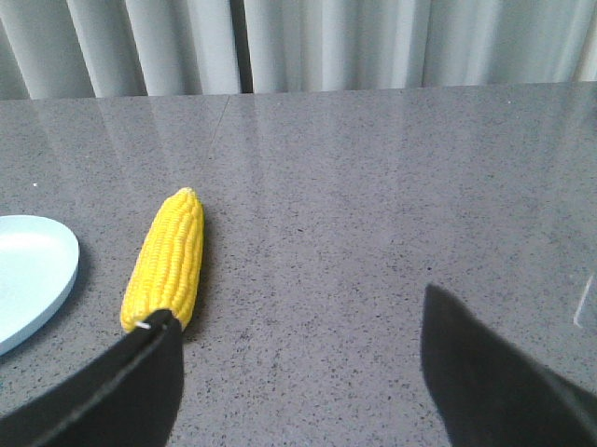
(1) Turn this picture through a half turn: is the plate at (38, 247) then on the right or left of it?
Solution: right
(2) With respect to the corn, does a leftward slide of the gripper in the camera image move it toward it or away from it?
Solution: toward it
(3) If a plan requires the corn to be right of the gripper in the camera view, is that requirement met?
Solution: no
